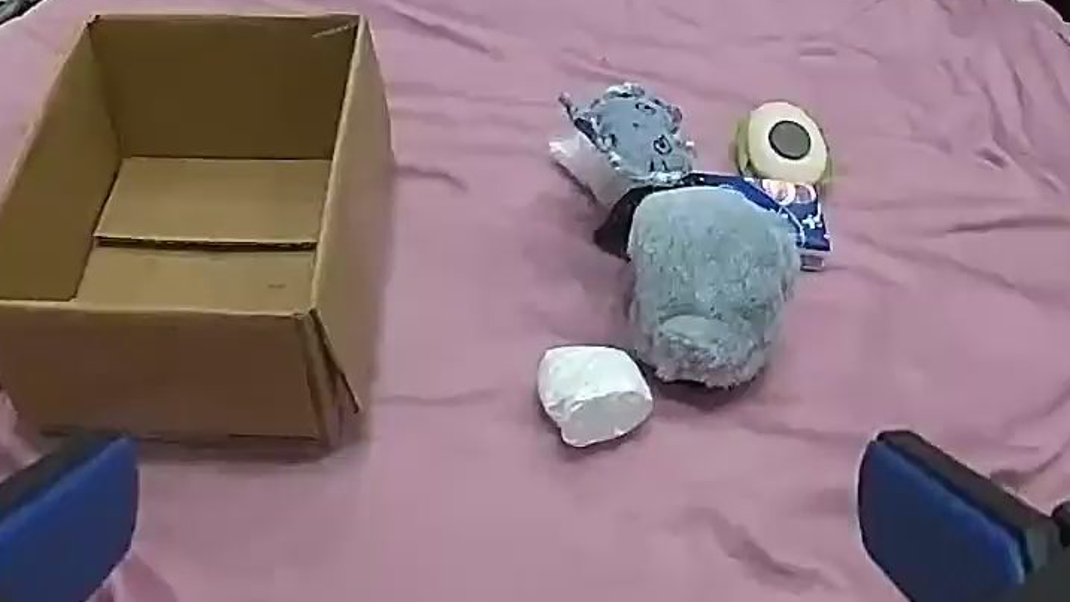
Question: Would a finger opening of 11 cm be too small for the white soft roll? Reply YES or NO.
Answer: NO

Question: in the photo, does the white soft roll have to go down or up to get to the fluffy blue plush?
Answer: up

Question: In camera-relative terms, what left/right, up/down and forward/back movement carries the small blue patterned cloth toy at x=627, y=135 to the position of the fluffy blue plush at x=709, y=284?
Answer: 2.9 cm right, then 6.7 cm down, then 6.2 cm back

